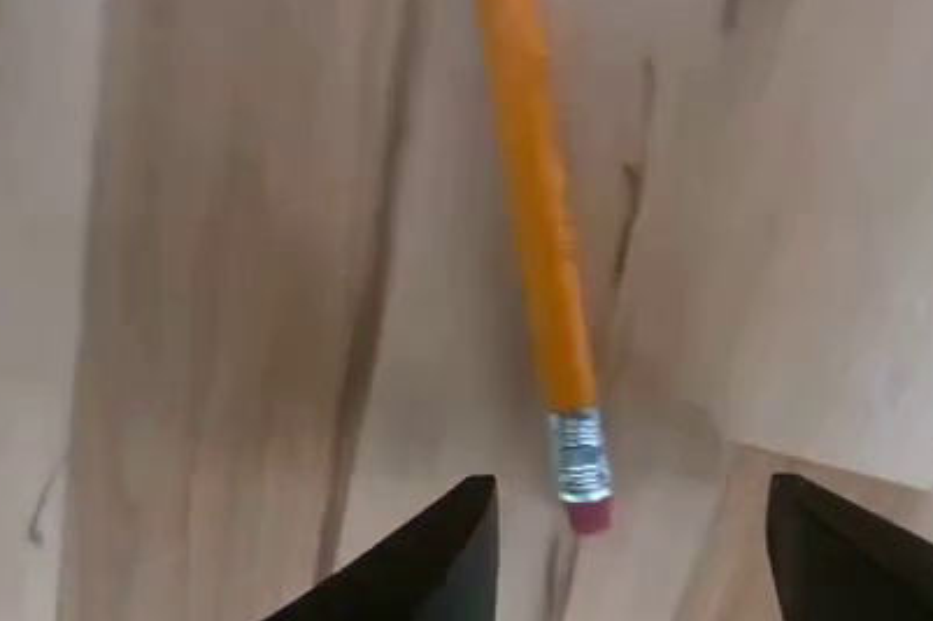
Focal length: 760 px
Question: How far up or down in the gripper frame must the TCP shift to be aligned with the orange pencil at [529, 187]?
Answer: You'd move 4.3 centimeters up.

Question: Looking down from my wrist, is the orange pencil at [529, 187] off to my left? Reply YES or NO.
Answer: YES

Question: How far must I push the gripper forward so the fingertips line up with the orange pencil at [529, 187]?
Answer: About 0.7 centimeters along the axis.

